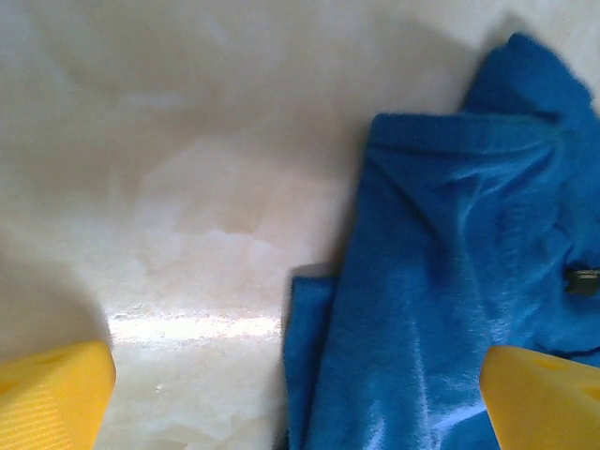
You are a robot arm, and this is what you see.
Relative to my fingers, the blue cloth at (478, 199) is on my right.
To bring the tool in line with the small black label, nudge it right.
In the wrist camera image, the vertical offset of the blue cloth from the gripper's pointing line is three centimetres up.
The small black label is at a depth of seventeen centimetres.
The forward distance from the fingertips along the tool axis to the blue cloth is four centimetres.
